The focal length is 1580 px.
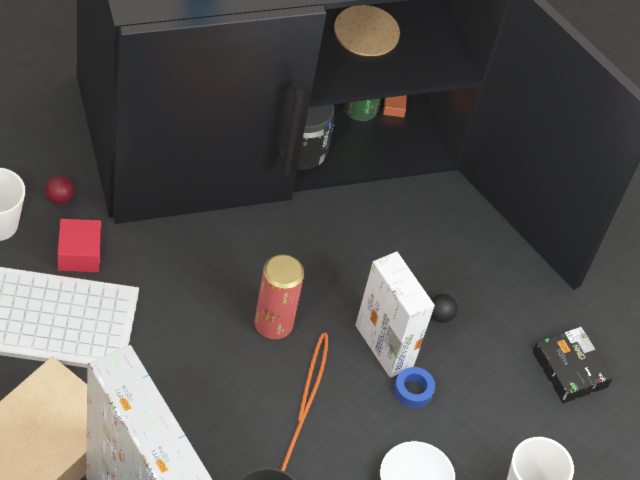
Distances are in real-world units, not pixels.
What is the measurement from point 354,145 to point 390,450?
513 mm

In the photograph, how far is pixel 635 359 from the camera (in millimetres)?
2193

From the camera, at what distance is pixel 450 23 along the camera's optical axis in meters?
2.240

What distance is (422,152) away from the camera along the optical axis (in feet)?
7.696

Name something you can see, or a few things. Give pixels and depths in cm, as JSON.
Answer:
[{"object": "coaster", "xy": [366, 30], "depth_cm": 220.6}]

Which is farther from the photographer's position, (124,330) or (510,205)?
(510,205)

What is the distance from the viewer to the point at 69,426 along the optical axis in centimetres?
195.4

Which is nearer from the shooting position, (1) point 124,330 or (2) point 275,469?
(2) point 275,469

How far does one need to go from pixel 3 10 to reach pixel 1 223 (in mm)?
441

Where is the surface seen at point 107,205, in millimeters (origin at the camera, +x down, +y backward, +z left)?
(-48, -2215, 299)

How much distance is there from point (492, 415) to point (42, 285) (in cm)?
62.9

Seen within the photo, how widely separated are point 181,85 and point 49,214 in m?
0.333

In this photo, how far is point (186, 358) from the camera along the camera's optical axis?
2.103 meters

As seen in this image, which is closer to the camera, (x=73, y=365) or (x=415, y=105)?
(x=73, y=365)

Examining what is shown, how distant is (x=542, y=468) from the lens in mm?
2010

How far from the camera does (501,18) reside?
2082 mm

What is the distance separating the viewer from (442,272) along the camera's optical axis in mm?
2237

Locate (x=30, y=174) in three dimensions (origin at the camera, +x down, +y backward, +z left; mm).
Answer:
(-93, -2244, 412)
